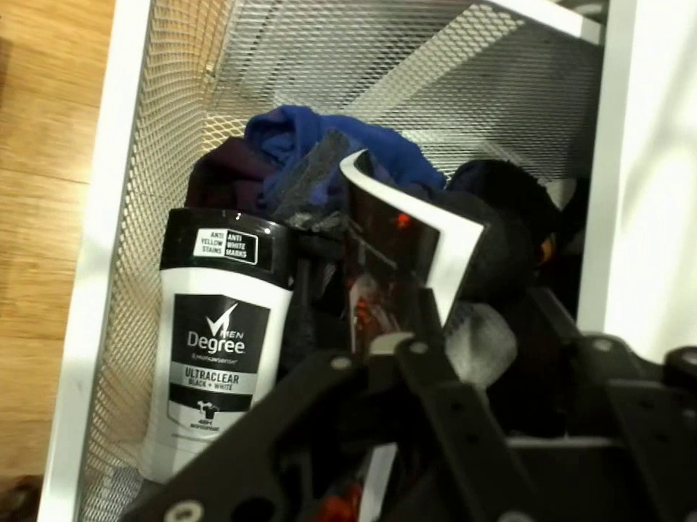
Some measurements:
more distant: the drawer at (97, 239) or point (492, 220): Point (492, 220)
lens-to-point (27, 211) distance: 95.9cm
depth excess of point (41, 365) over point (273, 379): 68.1cm
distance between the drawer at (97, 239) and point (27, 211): 88.7cm
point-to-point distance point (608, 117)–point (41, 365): 101.5cm
